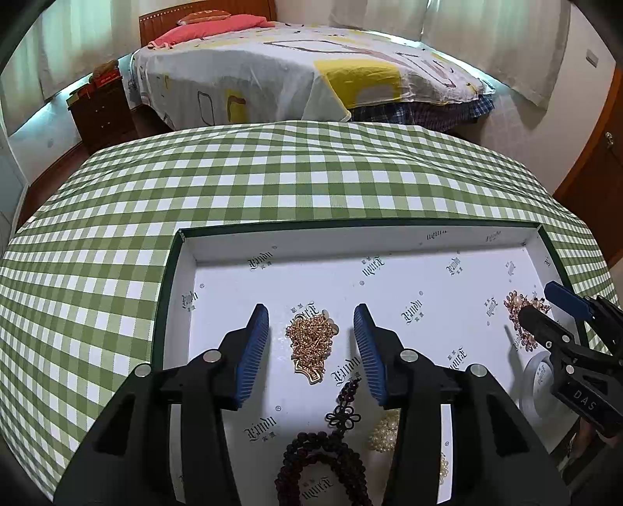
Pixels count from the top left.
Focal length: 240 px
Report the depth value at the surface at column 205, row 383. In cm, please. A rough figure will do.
6 cm
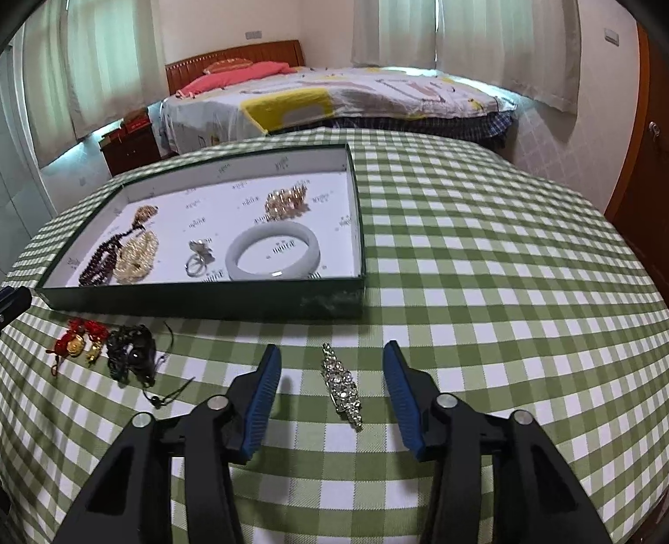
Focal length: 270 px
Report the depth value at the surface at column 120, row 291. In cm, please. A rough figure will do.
14 cm
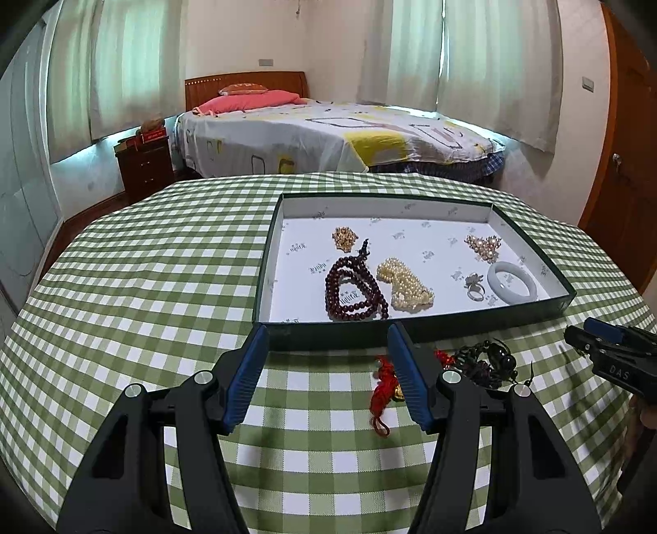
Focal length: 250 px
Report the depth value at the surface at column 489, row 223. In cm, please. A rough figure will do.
35 cm
